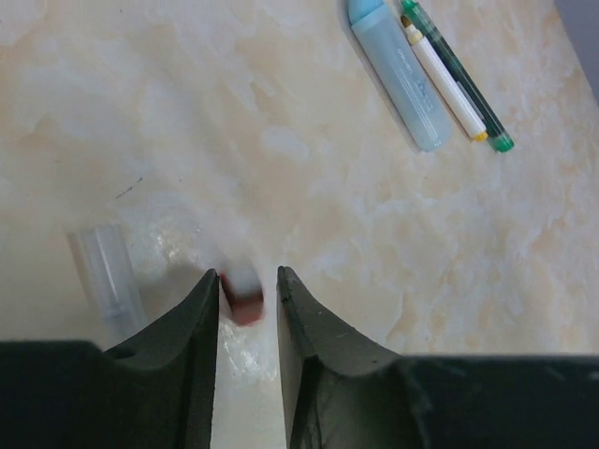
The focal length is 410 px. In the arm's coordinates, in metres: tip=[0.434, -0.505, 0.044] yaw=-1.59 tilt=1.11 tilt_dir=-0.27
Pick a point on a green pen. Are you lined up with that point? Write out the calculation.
Green pen: pixel (502, 142)
Spot straight below the gripper: (230, 279)
Error right in the picture ~ 0.183 m
Error up in the picture ~ 0.091 m
Picture right, in the arm's axes = (cos(yaw), sin(yaw)) = (cos(-1.59), sin(-1.59)) = (-0.019, -1.000)
Picture up, in the arm's axes = (-sin(yaw), cos(yaw)) = (1.000, -0.019)
Move = error right * picture right + error up * picture up = 0.183 * (-0.019, -1.000) + 0.091 * (1.000, -0.019) = (0.088, -0.185) m
New position = tip + move = (0.434, -0.505) + (0.088, -0.185) = (0.522, -0.690) m
Length of the move = sqrt(0.088**2 + (-0.185)**2) = 0.205 m
Lined up (within 0.02 m)? 0.205 >= 0.02, so no
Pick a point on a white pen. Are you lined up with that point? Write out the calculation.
White pen: pixel (468, 117)
Spot straight below the gripper: (230, 279)
Error right in the picture ~ 0.148 m
Error up in the picture ~ 0.099 m
Picture right, in the arm's axes = (cos(yaw), sin(yaw)) = (cos(-1.59), sin(-1.59)) = (-0.019, -1.000)
Picture up, in the arm's axes = (-sin(yaw), cos(yaw)) = (1.000, -0.019)
Move = error right * picture right + error up * picture up = 0.148 * (-0.019, -1.000) + 0.099 * (1.000, -0.019) = (0.096, -0.150) m
New position = tip + move = (0.434, -0.505) + (0.096, -0.150) = (0.530, -0.655) m
Length of the move = sqrt(0.096**2 + (-0.150)**2) = 0.178 m
Lined up (within 0.02 m)? 0.178 >= 0.02, so no
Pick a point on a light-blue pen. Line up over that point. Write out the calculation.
Light-blue pen: pixel (377, 32)
Spot straight below the gripper: (230, 279)
Error right in the picture ~ 0.071 m
Error up in the picture ~ 0.125 m
Picture right, in the arm's axes = (cos(yaw), sin(yaw)) = (cos(-1.59), sin(-1.59)) = (-0.019, -1.000)
Picture up, in the arm's axes = (-sin(yaw), cos(yaw)) = (1.000, -0.019)
Move = error right * picture right + error up * picture up = 0.071 * (-0.019, -1.000) + 0.125 * (1.000, -0.019) = (0.124, -0.073) m
New position = tip + move = (0.434, -0.505) + (0.124, -0.073) = (0.558, -0.578) m
Length of the move = sqrt(0.124**2 + (-0.073)**2) = 0.144 m
Lined up to begin with (within 0.02 m)? 0.144 >= 0.02, so no
